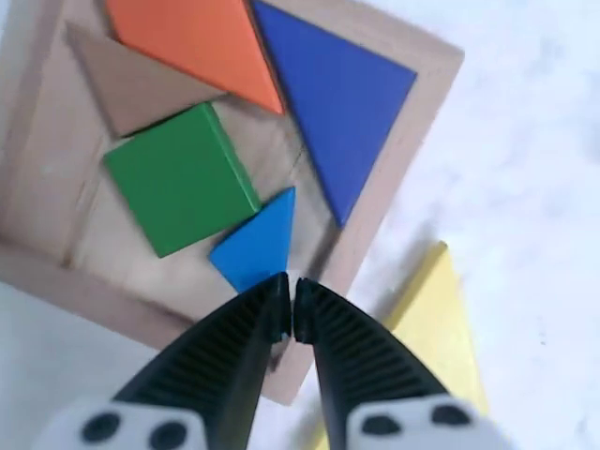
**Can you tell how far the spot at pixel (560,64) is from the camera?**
about 4.7 in

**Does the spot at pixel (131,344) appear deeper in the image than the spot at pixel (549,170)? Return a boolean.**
true

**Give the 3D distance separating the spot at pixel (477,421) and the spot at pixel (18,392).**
about 6.4 in

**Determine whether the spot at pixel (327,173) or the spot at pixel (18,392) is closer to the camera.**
the spot at pixel (327,173)

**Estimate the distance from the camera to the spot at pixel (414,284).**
about 5.2 in

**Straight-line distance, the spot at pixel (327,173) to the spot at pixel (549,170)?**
about 2.6 in

